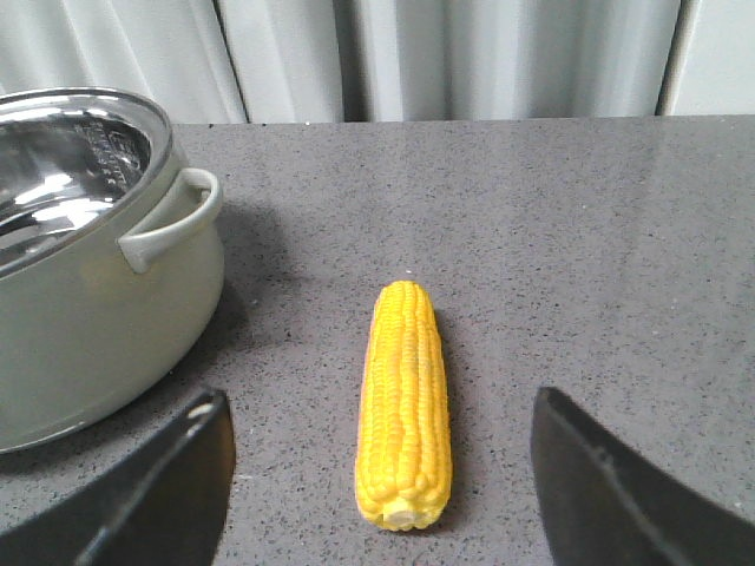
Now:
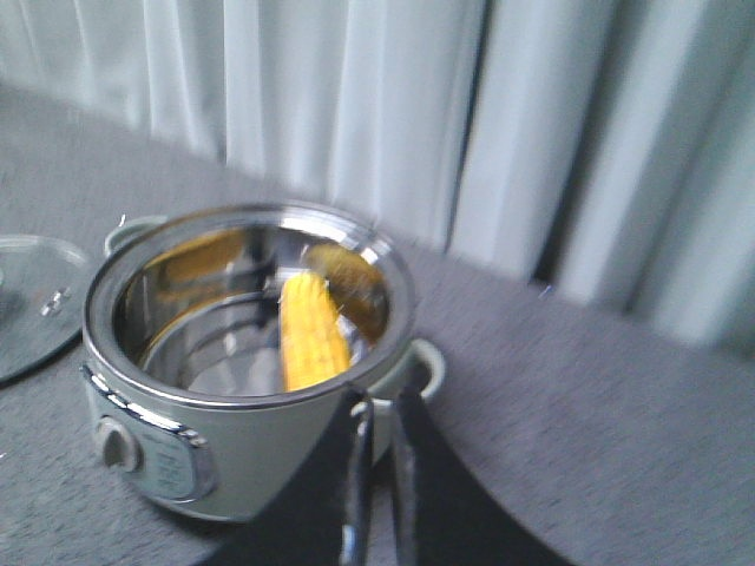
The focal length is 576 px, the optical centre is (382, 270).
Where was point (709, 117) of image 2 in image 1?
out of view
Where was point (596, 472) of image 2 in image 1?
[440, 257]
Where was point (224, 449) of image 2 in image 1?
out of view
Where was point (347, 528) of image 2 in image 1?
on the gripper
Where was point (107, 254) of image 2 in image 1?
out of view
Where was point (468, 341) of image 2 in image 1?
[290, 195]
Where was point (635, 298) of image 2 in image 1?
[446, 104]
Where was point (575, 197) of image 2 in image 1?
[349, 14]
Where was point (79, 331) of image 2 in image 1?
out of view
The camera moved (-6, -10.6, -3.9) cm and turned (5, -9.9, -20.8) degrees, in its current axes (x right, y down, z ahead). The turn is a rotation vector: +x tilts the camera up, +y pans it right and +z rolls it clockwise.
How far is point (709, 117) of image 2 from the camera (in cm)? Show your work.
In image 1: out of view, so can't triangulate
Depth by eye ≈ 54.4 cm
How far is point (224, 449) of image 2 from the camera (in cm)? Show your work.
In image 1: out of view, so can't triangulate
Depth by eye ≈ 34.6 cm
